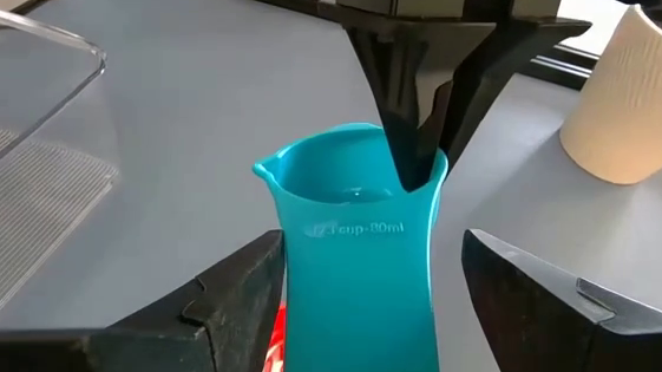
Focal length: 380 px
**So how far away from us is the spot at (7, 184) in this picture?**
29.2 cm.

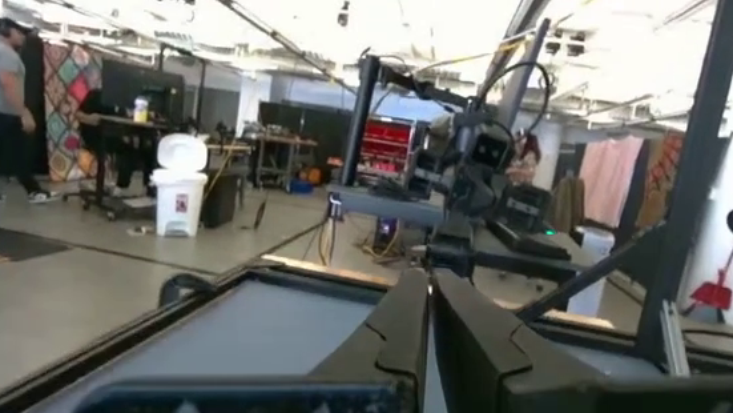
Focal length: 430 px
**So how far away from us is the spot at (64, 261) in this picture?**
316.1 cm.

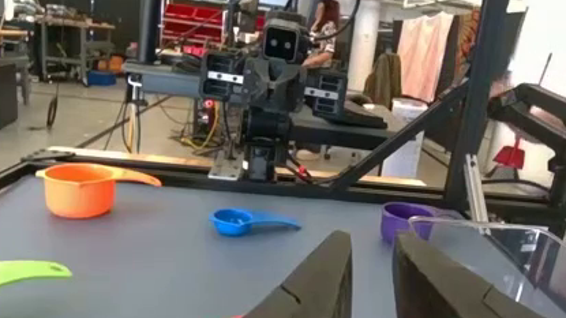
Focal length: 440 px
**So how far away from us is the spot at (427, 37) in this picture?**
456.7 cm.

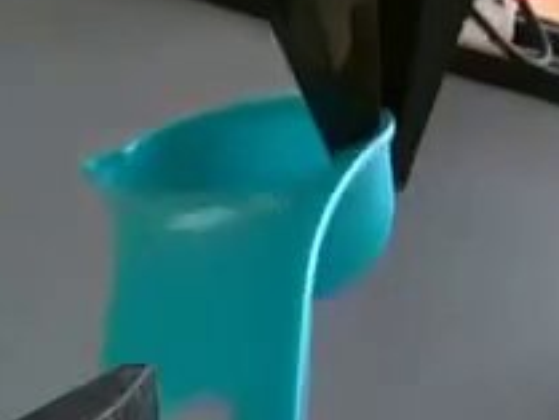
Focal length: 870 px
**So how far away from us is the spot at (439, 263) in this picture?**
41.1 cm.

